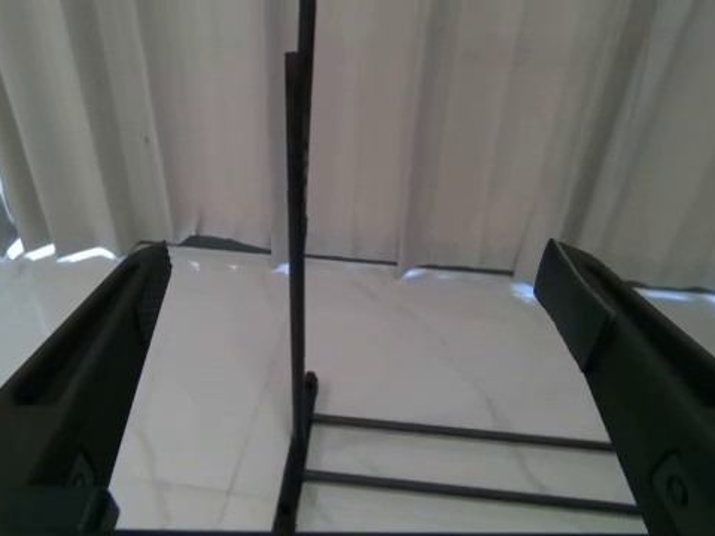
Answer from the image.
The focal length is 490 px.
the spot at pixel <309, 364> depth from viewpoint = 1.20 m.
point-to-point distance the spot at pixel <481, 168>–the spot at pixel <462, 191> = 0.09 m.
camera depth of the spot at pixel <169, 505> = 0.84 m.
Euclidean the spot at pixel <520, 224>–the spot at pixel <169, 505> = 1.24 m.
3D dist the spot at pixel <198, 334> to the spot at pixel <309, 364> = 0.31 m.
